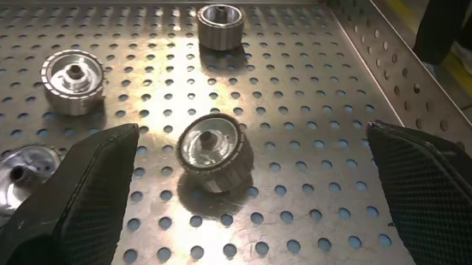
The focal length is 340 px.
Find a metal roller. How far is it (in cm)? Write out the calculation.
Position in the image: (220, 20)
Endpoints: (220, 4), (220, 50)
Span in the image = 50 − 4 = 46 px
Physical span ≈ 3.6 cm
Depth = focal length × physical span / span in the image = 340 × 3.6 / 46 = 26.6 cm
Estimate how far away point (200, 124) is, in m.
0.178
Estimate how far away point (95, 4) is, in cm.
31.2
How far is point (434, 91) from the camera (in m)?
0.198
